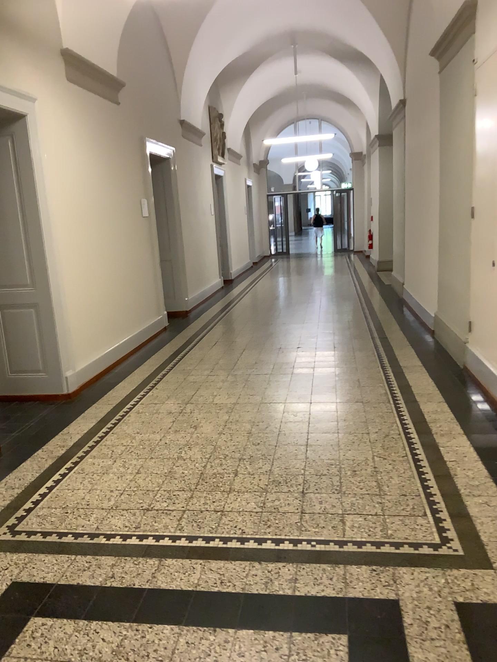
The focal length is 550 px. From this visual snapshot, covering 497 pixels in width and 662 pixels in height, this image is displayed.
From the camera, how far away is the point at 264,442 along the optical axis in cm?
362

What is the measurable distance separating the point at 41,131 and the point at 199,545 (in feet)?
12.0

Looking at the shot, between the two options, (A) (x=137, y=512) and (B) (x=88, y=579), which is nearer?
(B) (x=88, y=579)

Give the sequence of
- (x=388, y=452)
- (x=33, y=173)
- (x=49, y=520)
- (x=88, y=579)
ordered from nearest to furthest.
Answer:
(x=88, y=579) → (x=49, y=520) → (x=388, y=452) → (x=33, y=173)

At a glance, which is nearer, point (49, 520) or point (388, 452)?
point (49, 520)

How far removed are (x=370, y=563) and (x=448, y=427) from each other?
1591 mm

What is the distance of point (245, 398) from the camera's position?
14.7ft

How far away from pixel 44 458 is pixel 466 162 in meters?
3.97

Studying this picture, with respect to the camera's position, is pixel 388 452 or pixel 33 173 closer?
pixel 388 452

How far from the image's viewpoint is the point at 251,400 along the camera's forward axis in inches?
174

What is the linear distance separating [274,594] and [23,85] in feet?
13.8

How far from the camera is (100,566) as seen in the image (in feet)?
7.88

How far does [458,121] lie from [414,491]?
11.2ft

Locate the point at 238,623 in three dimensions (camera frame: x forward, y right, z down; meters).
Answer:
(2.02, -0.04, 1.08)

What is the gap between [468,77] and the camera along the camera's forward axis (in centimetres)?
455

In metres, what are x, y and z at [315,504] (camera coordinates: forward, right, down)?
(2.82, 0.34, 0.90)

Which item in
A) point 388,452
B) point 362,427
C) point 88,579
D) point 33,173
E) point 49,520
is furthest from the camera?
point 33,173

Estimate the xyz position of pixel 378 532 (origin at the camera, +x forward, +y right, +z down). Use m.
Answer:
(2.55, 0.59, 0.94)

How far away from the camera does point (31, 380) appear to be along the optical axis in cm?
478

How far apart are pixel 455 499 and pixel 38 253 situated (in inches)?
141

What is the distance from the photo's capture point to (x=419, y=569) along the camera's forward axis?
2.27 m

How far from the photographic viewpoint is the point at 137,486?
312cm

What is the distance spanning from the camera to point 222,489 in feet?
9.95
